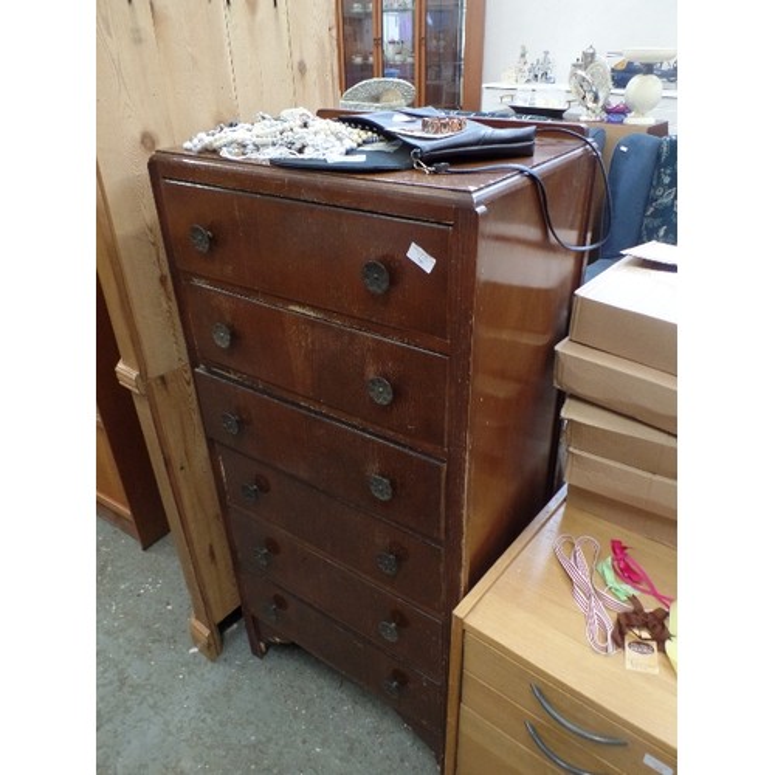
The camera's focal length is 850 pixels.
The cardboard box @ x=617, y=385 is how far from the camera? Roughly is fine.
1.4m.
If I'm looking through this camera, how far away is the stack of boxes @ x=623, y=399? Roughly is fine.
1.4m.
Estimate the distance from the camera to the tall wooden chest of drawers @ x=372, y=391. Roughly is fine.
1.3m.
How far are the black handbag @ x=422, y=141 and the tall wooden chest of drawers @ x=372, y=391 from each other? Roughly is fine.
0.4m.
If I'm looking through this camera, how far away is the black handbag @ x=422, y=141? Roughly is fine.
1.2m.
What's the straight distance from the point at x=447, y=389 over to the stack of boxes @ x=623, y=399? Roughly is fine.
0.3m.
i need the depth for the point at x=298, y=316
Roughly is fine.
1.3m.
What's the depth to the point at x=392, y=447? Roughly is fine.
1.3m.
